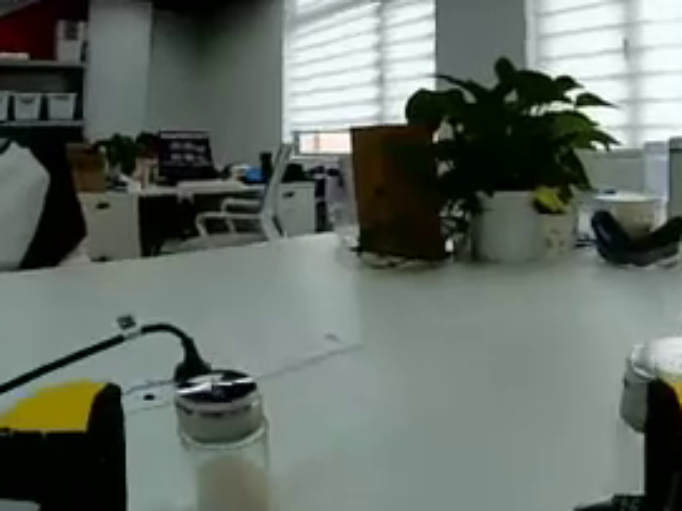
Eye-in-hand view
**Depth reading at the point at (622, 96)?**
2.14 meters

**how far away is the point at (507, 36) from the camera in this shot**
2.52 meters

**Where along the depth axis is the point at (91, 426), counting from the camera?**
0.10 meters

